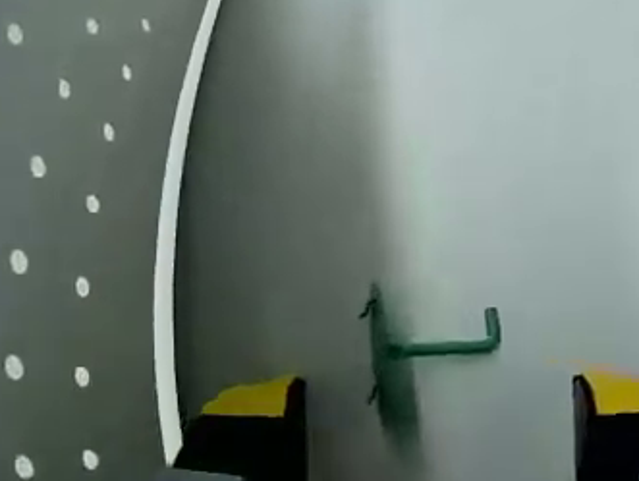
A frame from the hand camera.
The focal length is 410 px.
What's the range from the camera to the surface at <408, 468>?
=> about 0.119m
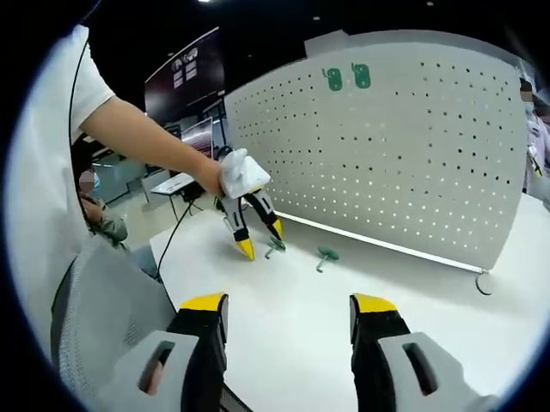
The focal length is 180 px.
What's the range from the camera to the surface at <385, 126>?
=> about 0.234m
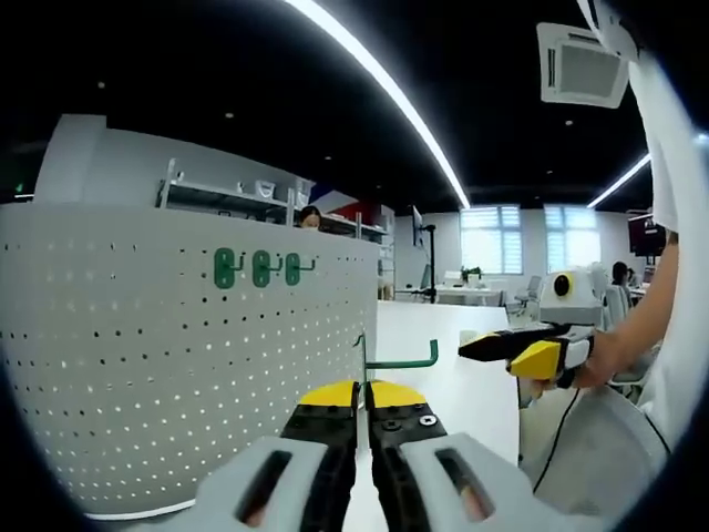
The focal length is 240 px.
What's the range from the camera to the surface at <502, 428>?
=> about 0.324m
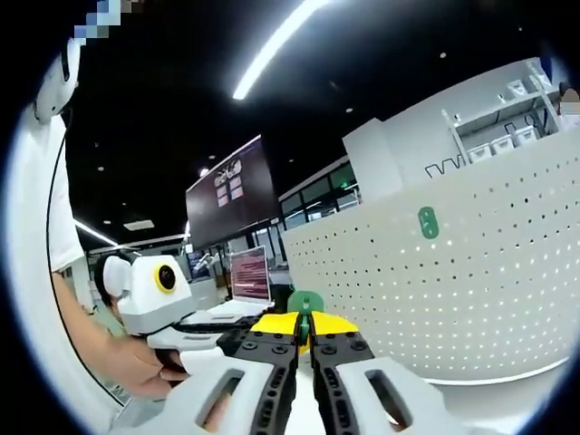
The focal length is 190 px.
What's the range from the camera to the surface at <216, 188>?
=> about 0.805m
